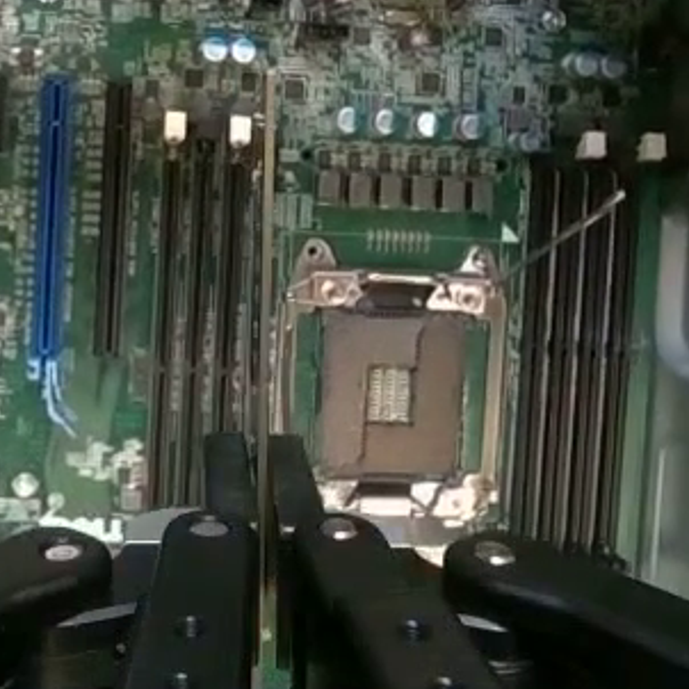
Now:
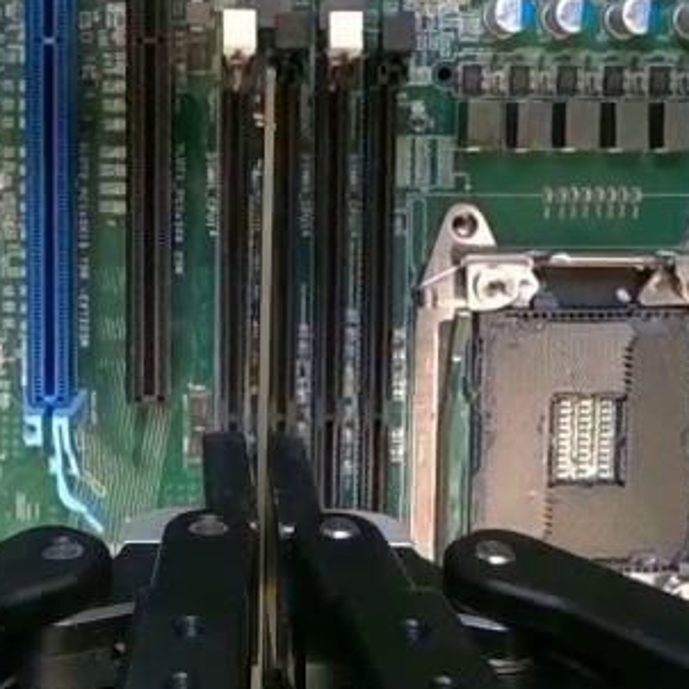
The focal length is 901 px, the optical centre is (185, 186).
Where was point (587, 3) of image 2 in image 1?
[397, 115]
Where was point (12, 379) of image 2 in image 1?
[19, 340]
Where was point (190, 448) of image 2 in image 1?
[134, 390]
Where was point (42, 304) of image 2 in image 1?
[42, 291]
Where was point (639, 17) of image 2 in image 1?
[428, 125]
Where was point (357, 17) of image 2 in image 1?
[247, 120]
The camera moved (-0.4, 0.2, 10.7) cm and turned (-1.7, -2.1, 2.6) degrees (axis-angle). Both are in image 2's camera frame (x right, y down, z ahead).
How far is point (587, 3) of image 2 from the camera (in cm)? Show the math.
Match in image 1: (397, 115)
Lens distortion: small
Without the rotation = (397, 115) rotated by (1.7, 2.1, -2.6) degrees = (429, 77)
Parallax in x = 429 - 587 = -158 px
Pixels from centre = 429 - 185 = 244 px
Depth = (focal length * move right - pixels from centre * move ahead) / parallax = (901 * (-0.4) - 244 * 10.7) / (-158) = (-360.4 - 2610.8) / (-158) = -2971.2 / (-158) = 18.8 cm
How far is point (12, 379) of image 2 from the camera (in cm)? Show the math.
Match in image 1: (19, 340)
Lens distortion: small
Without the rotation = (19, 340) rotated by (1.7, 2.1, -2.6) degrees = (60, 318)
Parallax in y = 318 - 379 = -61 px
Pixels from centre = 318 - 186 = 132 px
Depth = (focal length * move down - pixels from centre * move ahead) / parallax = (901 * 0.2 - 132 * 10.7) / (-61) = (180.2 - 1412.4) / (-61) = -1232.2 / (-61) = 20.2 cm
